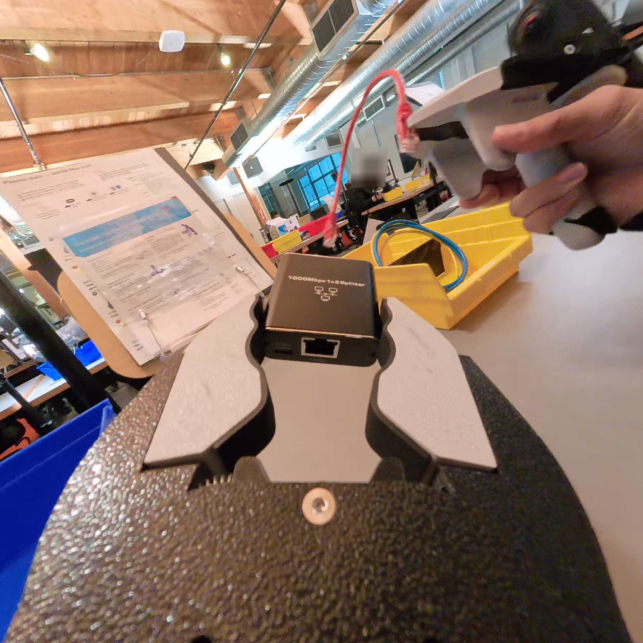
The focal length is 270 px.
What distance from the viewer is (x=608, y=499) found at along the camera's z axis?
15.3 cm

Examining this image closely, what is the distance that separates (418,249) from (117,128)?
6049 mm

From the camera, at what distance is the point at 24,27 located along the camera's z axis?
2.134m

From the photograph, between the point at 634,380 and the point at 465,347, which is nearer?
the point at 634,380

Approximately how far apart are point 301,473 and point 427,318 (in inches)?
10.00

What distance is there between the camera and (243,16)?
125.82 inches

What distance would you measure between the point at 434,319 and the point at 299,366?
22.0 centimetres

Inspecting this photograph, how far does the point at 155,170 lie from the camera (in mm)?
588

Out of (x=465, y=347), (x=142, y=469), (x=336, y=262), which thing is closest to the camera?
(x=142, y=469)

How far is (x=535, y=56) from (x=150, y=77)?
209.04 inches

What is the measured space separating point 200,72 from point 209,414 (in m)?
5.747

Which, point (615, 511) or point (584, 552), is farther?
point (615, 511)

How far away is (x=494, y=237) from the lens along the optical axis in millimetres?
438

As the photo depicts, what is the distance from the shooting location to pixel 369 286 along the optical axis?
0.134 metres

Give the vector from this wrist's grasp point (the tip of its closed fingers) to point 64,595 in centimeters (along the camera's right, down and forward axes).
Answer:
(-3.9, 5.3, -10.1)

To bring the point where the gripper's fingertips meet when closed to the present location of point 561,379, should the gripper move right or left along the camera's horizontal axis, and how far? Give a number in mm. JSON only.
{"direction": "right", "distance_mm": 206}

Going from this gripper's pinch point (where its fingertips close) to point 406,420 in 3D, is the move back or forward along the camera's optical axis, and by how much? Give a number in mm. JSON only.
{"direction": "back", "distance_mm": 75}

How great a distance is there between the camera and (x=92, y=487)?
5.5 centimetres

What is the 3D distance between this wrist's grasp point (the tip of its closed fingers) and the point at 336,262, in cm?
2.3

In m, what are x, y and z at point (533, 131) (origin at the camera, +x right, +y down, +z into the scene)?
(0.126, -0.113, 0.160)

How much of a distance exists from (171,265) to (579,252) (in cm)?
67.9

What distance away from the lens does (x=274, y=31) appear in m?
3.424

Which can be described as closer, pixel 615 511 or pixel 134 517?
pixel 134 517

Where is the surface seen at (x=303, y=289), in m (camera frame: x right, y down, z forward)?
(-0.009, -0.016, 0.131)

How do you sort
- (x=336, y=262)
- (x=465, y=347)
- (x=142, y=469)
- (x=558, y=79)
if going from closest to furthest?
1. (x=142, y=469)
2. (x=336, y=262)
3. (x=558, y=79)
4. (x=465, y=347)

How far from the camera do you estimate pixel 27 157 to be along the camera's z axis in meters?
3.773

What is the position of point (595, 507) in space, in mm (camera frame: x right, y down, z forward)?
(154, 105, 152)
